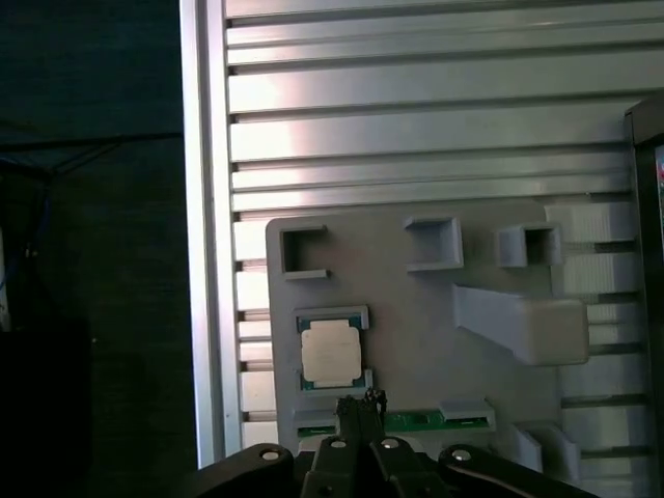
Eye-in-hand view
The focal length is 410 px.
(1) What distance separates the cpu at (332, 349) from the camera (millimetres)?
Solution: 302mm
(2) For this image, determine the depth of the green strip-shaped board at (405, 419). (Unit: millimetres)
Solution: 302mm
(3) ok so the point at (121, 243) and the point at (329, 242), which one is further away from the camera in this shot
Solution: The point at (121, 243)
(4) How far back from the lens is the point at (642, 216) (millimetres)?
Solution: 301mm
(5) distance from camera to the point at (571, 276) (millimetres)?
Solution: 320mm
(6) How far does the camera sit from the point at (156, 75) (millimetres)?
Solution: 1202mm
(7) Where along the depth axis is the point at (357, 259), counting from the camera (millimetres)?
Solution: 319mm
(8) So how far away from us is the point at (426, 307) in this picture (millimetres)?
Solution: 316mm
